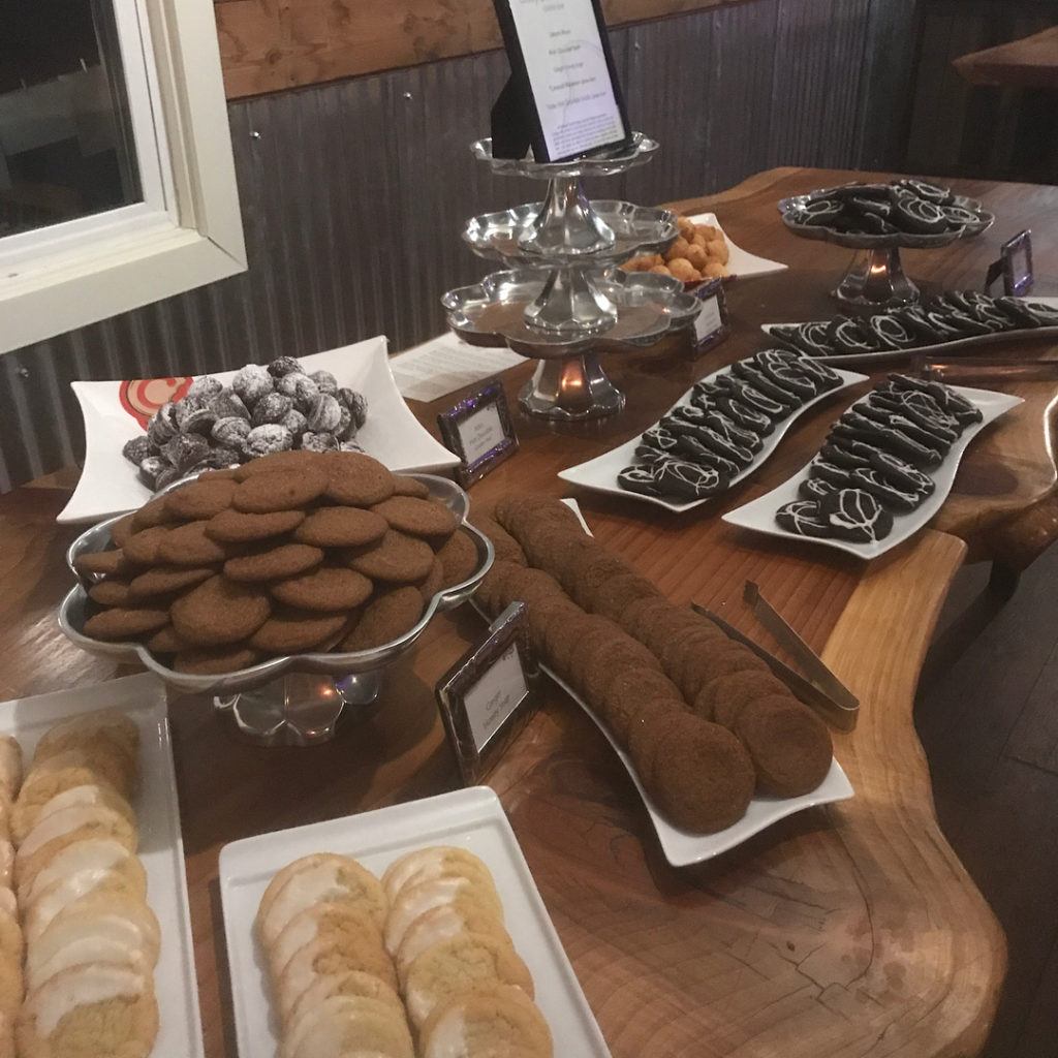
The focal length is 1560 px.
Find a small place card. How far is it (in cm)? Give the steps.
Pixel: (490, 695)
Opposite edges: (465, 782), (520, 602)
Size in pixels = √((520 - 465)² + (782 - 602)²) = 188 px
True size ≈ 13.6 cm
Distance from the camera = focal length · true size / size in pixels = 1560 · 13.6 / 188 = 112.9 cm
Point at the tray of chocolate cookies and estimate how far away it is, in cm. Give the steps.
Pixel: (275, 571)
Opposite edges: (62, 603), (485, 539)
Size in pixels = √((485 - 62)² + (603 - 539)²) = 428 px
True size ≈ 28.4 cm
Distance from the camera = focal length · true size / size in pixels = 1560 · 28.4 / 428 = 103.5 cm
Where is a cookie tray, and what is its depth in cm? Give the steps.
Pixel: (626, 453)
Opposite edges: (565, 480), (866, 381)
Size in pixels = √((866 - 565)² + (480 - 381)²) = 317 px
True size ≈ 29.7 cm
Distance from the camera = focal length · true size / size in pixels = 1560 · 29.7 / 317 = 146.2 cm
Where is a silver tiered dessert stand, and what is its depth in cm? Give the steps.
Pixel: (569, 281)
Opposite edges: (563, 419), (578, 159)
Size in pixels = √((578 - 563)² + (419 - 159)²) = 260 px
True size ≈ 27.3 cm
Distance from the camera = focal length · true size / size in pixels = 1560 · 27.3 / 260 = 163.8 cm
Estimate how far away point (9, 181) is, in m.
1.56
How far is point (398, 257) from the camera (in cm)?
199.4
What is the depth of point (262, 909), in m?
0.99
